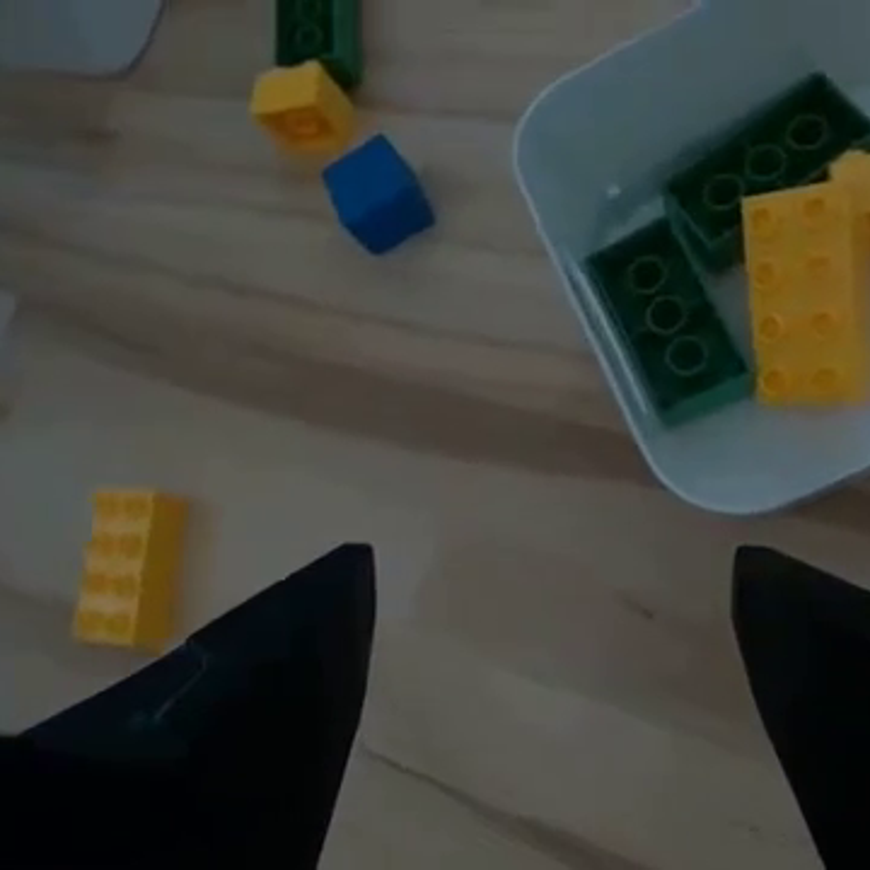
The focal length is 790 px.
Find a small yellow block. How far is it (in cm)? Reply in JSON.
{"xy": [303, 109], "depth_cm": 32.8}
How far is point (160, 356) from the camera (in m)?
0.36
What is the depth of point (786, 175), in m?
0.26
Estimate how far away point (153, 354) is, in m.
0.36
